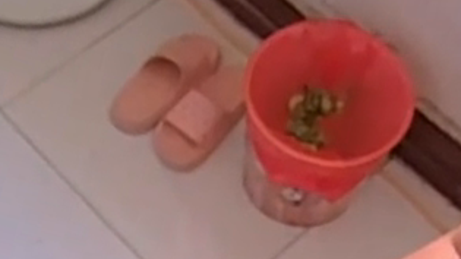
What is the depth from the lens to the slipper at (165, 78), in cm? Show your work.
Edge pixels: (115, 127), (209, 38)
Physical size across the view ≈ 22.0 cm
Size in the image = √((209 - 115)² + (127 - 38)²) = 129 px
Focal length ≈ 950 px
Distance = focal length × physical size / size in the image = 950 × 22.0 / 129 = 162.0 cm
